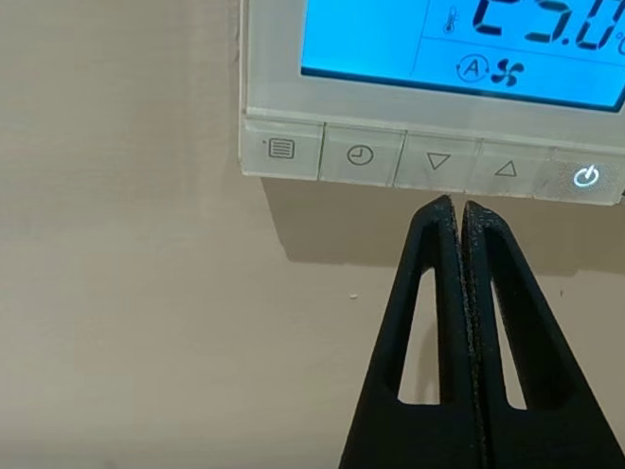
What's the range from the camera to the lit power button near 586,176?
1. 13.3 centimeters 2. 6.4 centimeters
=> 1
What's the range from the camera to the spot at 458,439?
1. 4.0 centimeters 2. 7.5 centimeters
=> 2
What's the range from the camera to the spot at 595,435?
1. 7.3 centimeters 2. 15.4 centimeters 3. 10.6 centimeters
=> 1
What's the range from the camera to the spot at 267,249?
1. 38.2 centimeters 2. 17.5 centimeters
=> 2
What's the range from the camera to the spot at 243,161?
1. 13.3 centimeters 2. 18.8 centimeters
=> 1
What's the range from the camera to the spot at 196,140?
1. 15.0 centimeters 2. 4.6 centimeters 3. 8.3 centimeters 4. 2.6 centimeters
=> 1
